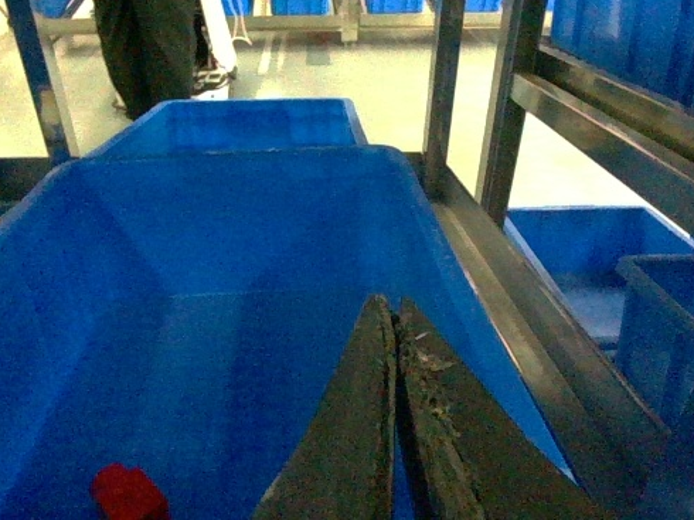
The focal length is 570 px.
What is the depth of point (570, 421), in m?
0.49
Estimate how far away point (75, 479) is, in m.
0.42
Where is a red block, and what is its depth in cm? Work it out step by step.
Position in the image: (123, 492)
Endpoints: (91, 491), (160, 491)
Apparent size = 160 - 91 = 69 px
Real size: about 4.7 cm
Depth = focal length * real size / apparent size = 570 * 4.7 / 69 = 38.8 cm
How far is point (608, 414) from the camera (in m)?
0.48
